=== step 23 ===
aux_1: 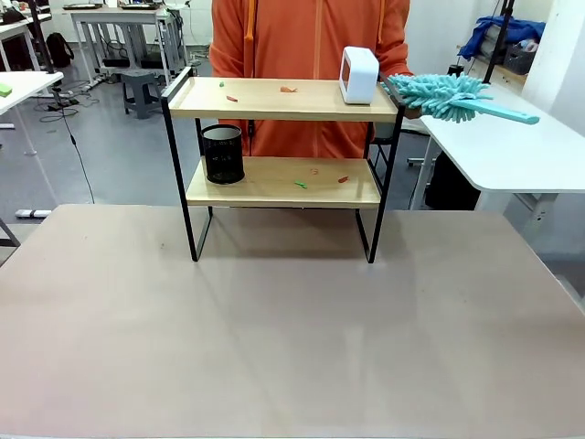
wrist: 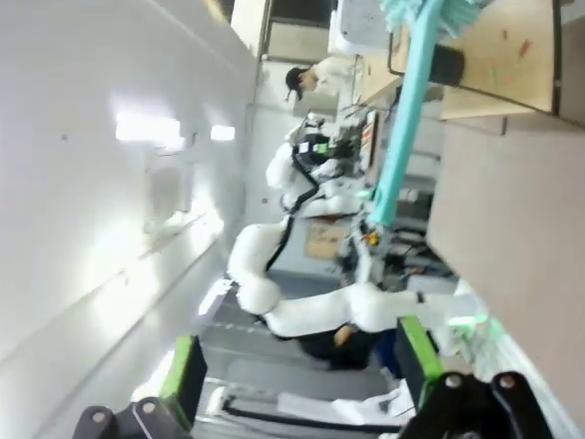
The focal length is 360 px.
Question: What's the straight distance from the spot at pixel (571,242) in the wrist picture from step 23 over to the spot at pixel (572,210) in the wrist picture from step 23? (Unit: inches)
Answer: 2.2

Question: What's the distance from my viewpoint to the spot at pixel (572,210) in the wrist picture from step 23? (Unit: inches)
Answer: 19.6

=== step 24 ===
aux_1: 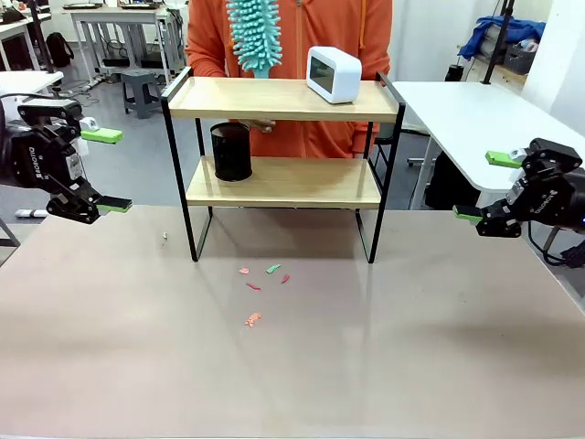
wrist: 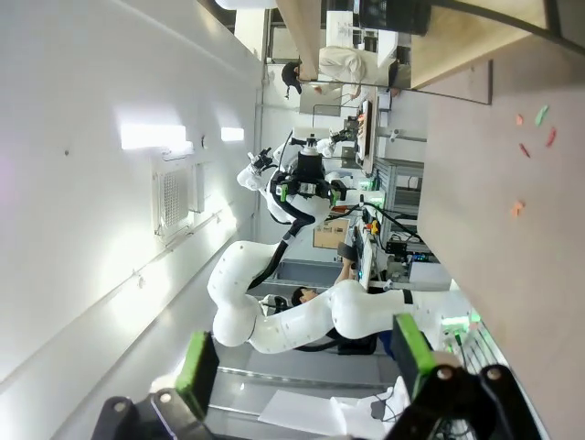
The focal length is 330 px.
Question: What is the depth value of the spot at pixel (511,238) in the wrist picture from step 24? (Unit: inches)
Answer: 17.8

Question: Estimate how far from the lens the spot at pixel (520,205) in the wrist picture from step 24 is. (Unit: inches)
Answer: 16.7

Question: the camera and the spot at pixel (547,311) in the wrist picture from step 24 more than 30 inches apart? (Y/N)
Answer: N

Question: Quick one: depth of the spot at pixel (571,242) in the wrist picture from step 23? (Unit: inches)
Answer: 19.4

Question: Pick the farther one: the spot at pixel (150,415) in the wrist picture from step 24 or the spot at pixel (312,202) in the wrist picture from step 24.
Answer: spot at pixel (312,202) in the wrist picture from step 24

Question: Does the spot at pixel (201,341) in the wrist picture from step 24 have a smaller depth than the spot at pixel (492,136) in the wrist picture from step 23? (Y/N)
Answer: Y

